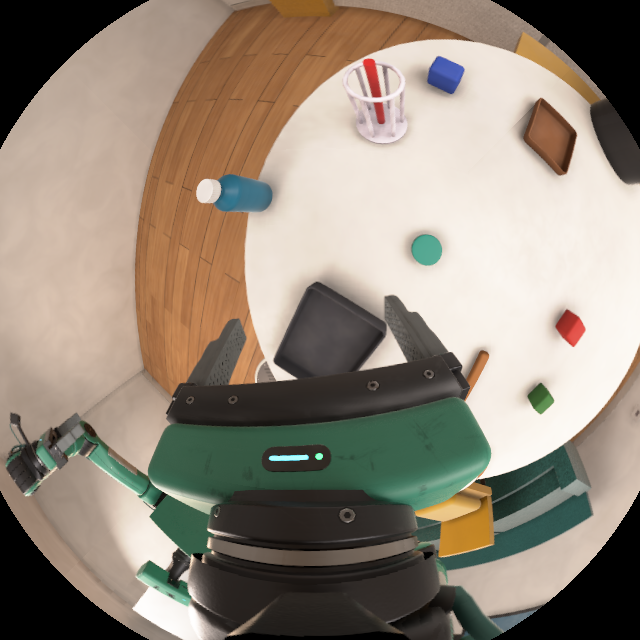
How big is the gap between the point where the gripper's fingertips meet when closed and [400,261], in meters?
0.204

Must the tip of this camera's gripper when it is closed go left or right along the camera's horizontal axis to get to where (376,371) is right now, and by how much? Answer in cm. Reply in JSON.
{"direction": "right", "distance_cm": 2.7}

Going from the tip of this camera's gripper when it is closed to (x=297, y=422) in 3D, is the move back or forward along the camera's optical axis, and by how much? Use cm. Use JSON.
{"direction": "back", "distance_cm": 10.2}

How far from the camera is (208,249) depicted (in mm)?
1271

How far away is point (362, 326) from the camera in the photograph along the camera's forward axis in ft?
1.166

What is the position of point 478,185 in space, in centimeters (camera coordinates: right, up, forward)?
(22.8, 19.4, 21.4)

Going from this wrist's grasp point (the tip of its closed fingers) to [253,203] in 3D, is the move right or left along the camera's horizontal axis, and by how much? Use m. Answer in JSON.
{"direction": "left", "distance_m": 0.092}

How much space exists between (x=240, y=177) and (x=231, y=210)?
1.93 inches

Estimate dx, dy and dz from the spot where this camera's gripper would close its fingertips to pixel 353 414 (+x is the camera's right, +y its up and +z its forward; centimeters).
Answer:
(1.6, -3.0, -10.3)

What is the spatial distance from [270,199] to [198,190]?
0.418 ft

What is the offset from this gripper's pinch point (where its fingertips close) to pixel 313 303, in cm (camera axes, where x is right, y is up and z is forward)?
(-0.5, 2.6, 20.3)

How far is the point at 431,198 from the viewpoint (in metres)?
0.249

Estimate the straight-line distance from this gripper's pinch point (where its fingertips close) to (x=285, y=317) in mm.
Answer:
246

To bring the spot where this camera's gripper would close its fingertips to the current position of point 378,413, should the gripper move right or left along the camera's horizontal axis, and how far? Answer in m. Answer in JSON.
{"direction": "right", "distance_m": 0.024}

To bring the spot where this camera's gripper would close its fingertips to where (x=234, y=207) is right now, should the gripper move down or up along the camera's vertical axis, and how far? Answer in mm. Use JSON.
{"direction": "up", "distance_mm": 152}

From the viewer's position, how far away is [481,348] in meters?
0.304

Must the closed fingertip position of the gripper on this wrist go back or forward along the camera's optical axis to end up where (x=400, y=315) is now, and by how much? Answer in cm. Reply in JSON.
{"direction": "back", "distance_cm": 3.5}

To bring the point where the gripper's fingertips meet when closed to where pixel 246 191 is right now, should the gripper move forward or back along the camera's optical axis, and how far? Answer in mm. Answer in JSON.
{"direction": "forward", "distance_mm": 87}

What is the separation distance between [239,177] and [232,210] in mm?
49

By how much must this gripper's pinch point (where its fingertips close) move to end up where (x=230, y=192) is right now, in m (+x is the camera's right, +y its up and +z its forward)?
(-0.110, 0.165, 0.070)
